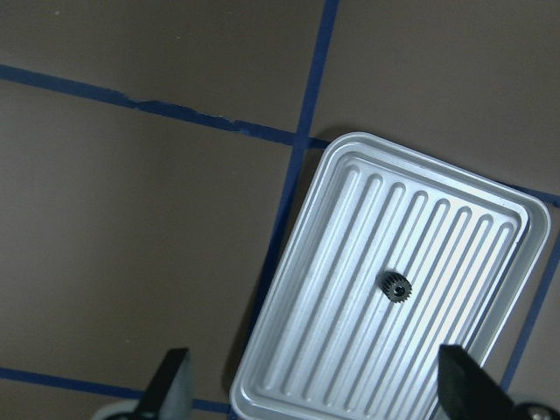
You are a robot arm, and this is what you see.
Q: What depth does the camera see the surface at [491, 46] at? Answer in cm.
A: 30.3 centimetres
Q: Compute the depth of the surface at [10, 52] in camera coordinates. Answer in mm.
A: 281 millimetres
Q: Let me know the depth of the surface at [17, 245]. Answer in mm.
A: 310 millimetres
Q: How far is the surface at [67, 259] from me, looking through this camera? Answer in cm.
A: 31.5 centimetres
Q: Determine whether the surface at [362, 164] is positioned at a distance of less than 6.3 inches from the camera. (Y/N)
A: N
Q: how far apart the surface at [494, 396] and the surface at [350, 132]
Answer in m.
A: 0.227 metres
